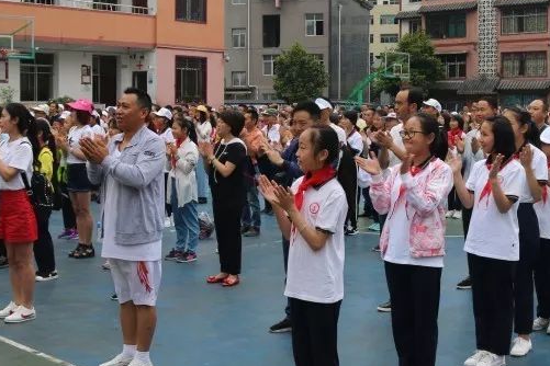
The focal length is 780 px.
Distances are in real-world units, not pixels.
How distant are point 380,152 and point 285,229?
10.2 ft

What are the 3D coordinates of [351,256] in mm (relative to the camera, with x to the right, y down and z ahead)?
(919, 884, 9474)

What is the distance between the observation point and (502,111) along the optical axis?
5901 mm

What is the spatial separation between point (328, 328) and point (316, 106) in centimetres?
201

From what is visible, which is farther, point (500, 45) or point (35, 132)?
point (500, 45)

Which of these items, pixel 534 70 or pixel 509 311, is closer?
pixel 509 311

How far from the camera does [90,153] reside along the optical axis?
4668 mm

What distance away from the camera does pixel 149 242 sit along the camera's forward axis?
5.05 m

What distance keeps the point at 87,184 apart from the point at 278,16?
38899 millimetres

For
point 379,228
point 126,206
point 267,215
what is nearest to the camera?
point 126,206

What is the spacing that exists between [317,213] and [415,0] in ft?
140

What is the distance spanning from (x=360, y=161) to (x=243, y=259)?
452 cm

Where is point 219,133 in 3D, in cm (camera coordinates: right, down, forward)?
(-59, -53, 821)

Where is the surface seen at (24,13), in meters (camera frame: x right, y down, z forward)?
(-7.05, -4.78, 21.74)

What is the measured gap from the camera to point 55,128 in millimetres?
10567

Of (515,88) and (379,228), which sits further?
(515,88)

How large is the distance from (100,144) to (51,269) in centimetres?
387

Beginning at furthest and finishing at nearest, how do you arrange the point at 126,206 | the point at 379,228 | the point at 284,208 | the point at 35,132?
1. the point at 379,228
2. the point at 35,132
3. the point at 126,206
4. the point at 284,208

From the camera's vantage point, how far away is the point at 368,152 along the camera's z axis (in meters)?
11.2

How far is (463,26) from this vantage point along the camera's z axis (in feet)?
140

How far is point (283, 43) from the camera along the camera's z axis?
46.4 metres

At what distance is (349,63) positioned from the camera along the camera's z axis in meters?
47.8

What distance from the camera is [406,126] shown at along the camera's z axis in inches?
194
